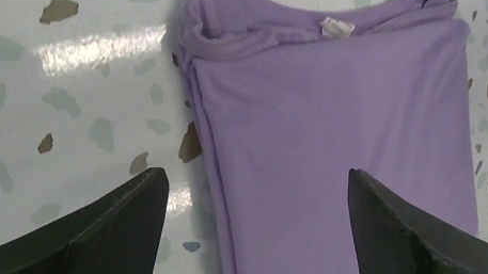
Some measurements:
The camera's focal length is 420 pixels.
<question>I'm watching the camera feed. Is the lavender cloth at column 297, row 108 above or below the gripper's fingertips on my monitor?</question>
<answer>above</answer>
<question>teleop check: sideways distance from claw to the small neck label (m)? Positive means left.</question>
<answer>-0.048</answer>
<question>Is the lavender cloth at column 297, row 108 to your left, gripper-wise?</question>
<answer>nope</answer>
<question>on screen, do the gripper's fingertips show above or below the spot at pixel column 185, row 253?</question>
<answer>above</answer>
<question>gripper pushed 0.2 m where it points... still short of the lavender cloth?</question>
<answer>nope</answer>
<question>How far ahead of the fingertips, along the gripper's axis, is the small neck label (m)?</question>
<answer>0.156</answer>
